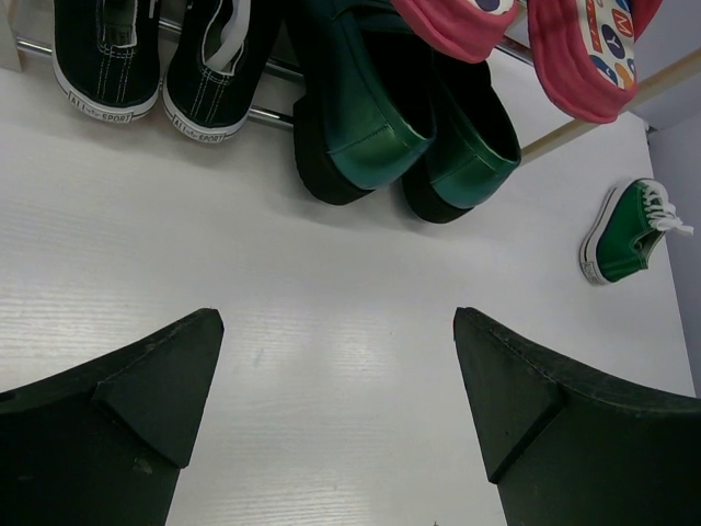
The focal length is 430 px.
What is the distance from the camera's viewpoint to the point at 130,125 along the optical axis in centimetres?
34.4

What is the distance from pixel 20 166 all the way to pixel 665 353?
0.825 meters

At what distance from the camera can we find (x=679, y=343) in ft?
2.236

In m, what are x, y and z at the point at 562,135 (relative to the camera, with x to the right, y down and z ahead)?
(0.198, -0.127, 0.403)

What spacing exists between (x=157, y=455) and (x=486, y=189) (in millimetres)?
346

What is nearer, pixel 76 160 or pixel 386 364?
pixel 76 160

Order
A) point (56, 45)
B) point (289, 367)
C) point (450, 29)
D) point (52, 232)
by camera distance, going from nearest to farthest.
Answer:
point (450, 29)
point (56, 45)
point (52, 232)
point (289, 367)

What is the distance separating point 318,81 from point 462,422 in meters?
0.349

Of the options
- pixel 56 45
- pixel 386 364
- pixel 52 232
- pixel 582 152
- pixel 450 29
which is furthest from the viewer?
pixel 582 152

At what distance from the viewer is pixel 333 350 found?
15.13 inches

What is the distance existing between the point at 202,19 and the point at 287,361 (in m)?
0.266

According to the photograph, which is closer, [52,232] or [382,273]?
[52,232]

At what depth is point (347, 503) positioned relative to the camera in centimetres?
35.7

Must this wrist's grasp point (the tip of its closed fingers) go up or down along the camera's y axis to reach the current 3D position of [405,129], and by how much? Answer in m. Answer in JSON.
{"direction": "up", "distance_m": 0.114}

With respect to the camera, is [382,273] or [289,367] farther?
[382,273]

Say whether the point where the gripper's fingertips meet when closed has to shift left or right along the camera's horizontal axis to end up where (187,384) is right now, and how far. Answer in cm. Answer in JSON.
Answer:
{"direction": "left", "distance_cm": 4.1}

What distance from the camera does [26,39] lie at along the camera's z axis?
0.298 metres

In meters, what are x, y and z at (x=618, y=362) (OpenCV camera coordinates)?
(0.367, 0.129, 0.588)

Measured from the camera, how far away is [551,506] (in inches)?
3.22

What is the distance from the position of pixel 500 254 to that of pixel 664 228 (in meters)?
0.265

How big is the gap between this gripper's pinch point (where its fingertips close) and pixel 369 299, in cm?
26.7

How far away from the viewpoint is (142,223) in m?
0.331

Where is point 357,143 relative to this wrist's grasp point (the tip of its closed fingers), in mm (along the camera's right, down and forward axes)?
(9, -110, 170)

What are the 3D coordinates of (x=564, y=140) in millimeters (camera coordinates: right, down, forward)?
(203, -123, 409)

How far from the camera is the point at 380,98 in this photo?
0.999ft

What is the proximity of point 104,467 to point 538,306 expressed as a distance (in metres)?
0.531

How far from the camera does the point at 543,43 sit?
0.931 feet
